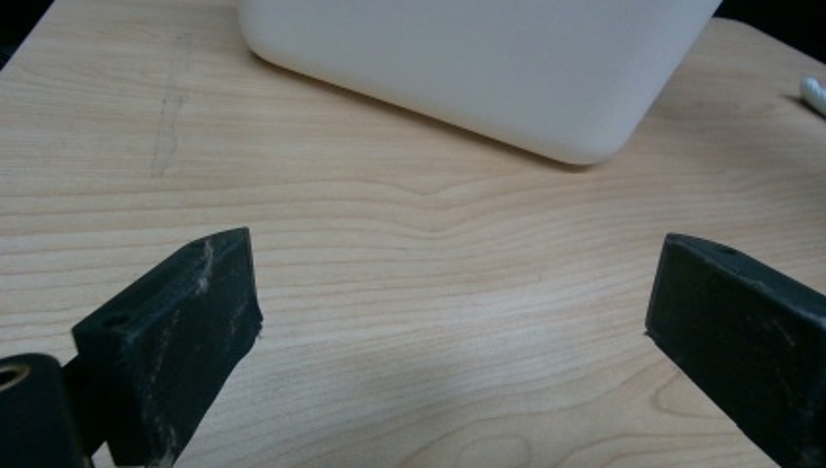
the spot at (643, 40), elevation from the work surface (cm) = 7.6
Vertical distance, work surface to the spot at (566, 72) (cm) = 5.3
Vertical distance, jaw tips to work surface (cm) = 4.9
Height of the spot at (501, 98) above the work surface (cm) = 3.1
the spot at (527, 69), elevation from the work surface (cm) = 5.0
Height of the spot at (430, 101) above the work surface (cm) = 1.7
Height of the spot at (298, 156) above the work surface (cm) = 0.0
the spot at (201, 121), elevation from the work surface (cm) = 0.0
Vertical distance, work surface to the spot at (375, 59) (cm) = 3.2
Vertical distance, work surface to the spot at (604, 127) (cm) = 3.0
